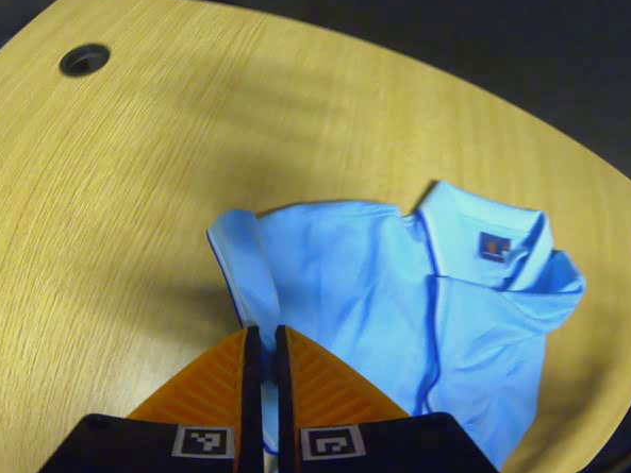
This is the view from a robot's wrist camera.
(1) is the surface at (117,162) closer than 4 inches to the camera
Answer in JSON.
Solution: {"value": false}
(2) The surface at (334,100) is how far from the camera? Report lengths in inches. Answer in JSON.
Solution: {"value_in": 12}
(3) Of the two, the surface at (212,381) and the surface at (531,243), which one is farther back? Answer in JSON.
Solution: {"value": "surface at (531,243)"}
(4) Give me the range from the camera to the surface at (408,224). Report lengths in inches. Answer in JSON.
Solution: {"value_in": 11}
(5) What depth does the camera see the surface at (515,16) at? Report lengths in inches. Answer in JSON.
Solution: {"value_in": 9}
